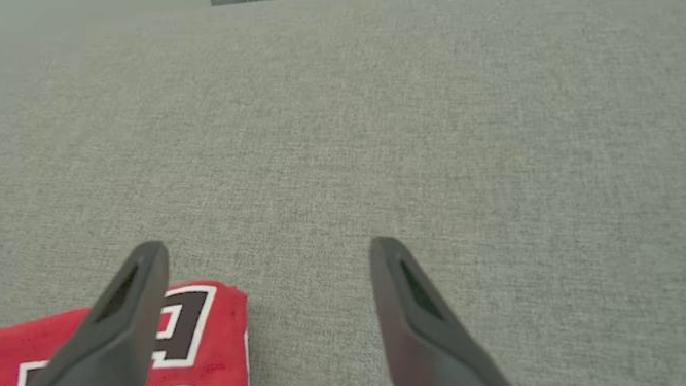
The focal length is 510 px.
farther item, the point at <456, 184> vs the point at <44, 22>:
The point at <44, 22>.
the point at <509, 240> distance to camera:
8 in.
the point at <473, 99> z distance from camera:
11 in.
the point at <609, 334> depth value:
7 in.
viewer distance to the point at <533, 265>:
8 in.
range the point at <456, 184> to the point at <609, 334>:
3 in.
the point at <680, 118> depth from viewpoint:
10 in.
